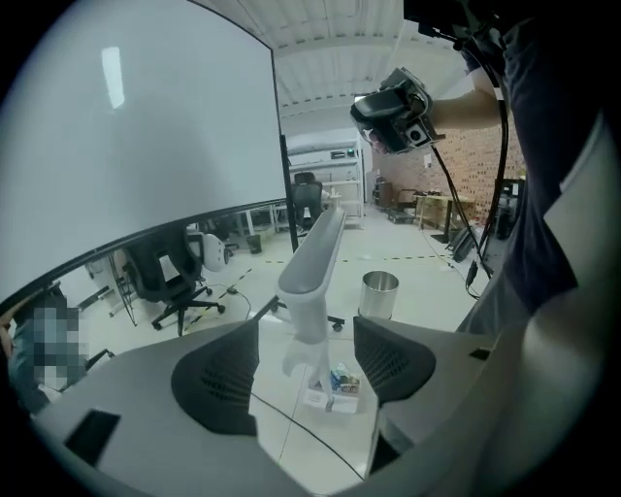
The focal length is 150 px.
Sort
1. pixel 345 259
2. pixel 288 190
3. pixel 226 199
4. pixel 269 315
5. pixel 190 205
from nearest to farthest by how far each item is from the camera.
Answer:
pixel 190 205
pixel 226 199
pixel 288 190
pixel 269 315
pixel 345 259

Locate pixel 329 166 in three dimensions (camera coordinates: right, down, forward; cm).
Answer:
(53.8, -173.4, 309.6)

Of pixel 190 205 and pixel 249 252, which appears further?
pixel 249 252

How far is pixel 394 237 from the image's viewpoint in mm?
2437

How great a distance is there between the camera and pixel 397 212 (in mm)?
3477

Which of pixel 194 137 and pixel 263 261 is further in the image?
pixel 263 261

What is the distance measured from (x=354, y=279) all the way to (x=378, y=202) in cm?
476.6

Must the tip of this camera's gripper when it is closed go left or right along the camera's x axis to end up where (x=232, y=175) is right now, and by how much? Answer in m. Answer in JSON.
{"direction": "left", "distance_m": 0.243}

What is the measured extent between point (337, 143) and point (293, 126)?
1.30 m

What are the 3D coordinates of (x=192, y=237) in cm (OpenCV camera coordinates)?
(-85.9, -3.9, 95.2)

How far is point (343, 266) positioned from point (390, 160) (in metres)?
5.45

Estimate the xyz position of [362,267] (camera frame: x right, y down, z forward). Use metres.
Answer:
(0.656, 0.289, 1.622)

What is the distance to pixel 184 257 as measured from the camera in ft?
2.86

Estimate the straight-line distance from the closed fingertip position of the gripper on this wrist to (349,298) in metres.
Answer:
1.20

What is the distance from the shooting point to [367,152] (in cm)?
637.0

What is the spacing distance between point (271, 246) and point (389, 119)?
2.58 metres

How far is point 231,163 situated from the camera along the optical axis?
408 millimetres

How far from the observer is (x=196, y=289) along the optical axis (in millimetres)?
1245

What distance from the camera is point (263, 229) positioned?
3.12 m

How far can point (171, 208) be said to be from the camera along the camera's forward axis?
0.27 metres

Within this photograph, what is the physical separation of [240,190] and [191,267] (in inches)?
33.38

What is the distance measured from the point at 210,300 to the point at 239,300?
0.33m

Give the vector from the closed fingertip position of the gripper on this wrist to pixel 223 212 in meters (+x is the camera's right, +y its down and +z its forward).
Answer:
(-0.255, -0.145, 0.294)

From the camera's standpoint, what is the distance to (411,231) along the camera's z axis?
2.64 metres

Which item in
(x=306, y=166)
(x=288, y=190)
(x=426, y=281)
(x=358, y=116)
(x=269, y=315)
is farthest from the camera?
(x=306, y=166)

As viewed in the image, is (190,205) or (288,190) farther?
(288,190)

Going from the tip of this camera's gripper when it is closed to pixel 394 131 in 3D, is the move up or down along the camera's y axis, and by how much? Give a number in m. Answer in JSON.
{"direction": "up", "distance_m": 0.231}
